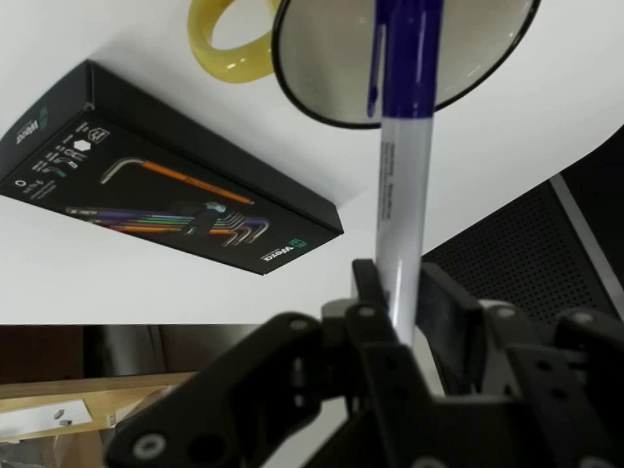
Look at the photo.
How far into the scene is pixel [65, 36], counting from the camera (millimetres)?
Answer:
About 237 mm from the camera.
In this picture, how far from the camera is the marker at [407, 169] (millimetres)?
Answer:
That's 143 mm.
Which object lies further away from the lens, pixel [370, 305] or pixel [120, 99]?
Answer:
Pixel [120, 99] is the more distant one.
Which one is deeper in the image, pixel [108, 151] or pixel [548, 357]?
Answer:
Pixel [108, 151] is the more distant one.
Along the viewing direction, how far away is pixel [275, 65] (millimetres)?
Answer:
It's about 168 mm away.
What depth would a depth sensor at the camera report for pixel [515, 268] (millimetres)?
Answer:
772 mm.
